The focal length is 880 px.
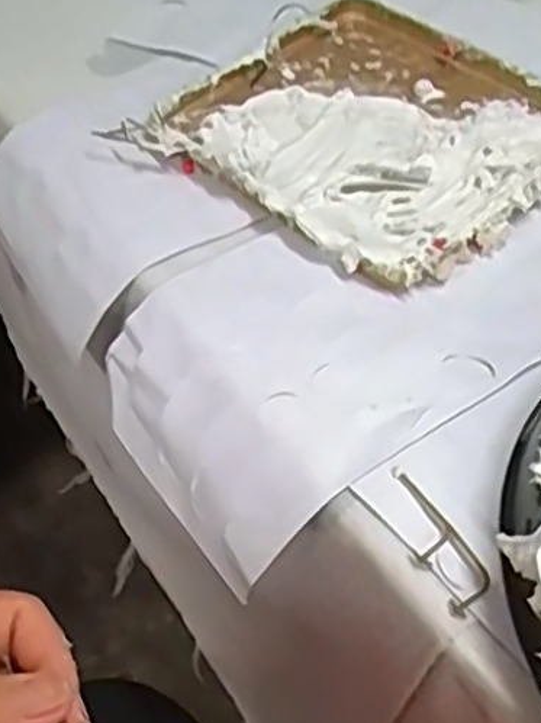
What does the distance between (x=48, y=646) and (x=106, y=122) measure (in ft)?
1.046

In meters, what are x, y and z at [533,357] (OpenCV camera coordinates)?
(0.119, -0.001, 0.415)

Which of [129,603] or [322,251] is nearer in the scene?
[322,251]

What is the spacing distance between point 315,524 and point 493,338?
0.127 metres

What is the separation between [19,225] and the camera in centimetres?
51.5

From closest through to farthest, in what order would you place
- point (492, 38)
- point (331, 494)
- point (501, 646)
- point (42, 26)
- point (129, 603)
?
1. point (501, 646)
2. point (331, 494)
3. point (492, 38)
4. point (42, 26)
5. point (129, 603)

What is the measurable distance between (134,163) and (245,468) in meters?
0.205

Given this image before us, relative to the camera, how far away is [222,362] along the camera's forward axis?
41.5cm

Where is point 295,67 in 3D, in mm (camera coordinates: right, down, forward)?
(15, -184, 572)

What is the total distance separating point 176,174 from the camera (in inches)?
19.70

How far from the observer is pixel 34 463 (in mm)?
1175

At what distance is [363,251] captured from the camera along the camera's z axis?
0.443m

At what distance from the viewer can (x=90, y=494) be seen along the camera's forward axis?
1138mm

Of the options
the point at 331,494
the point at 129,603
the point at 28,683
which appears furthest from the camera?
the point at 129,603

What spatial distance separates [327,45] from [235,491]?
335 mm

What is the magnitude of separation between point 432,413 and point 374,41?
12.00 inches

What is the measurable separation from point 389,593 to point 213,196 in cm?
24.7

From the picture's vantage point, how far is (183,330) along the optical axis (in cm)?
43.0

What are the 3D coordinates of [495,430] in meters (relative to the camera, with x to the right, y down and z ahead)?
(0.096, 0.030, 0.388)

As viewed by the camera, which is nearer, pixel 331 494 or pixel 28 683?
pixel 28 683

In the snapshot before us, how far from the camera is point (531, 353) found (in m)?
0.417

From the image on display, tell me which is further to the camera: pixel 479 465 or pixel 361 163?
pixel 361 163

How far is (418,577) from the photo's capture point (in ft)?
1.131
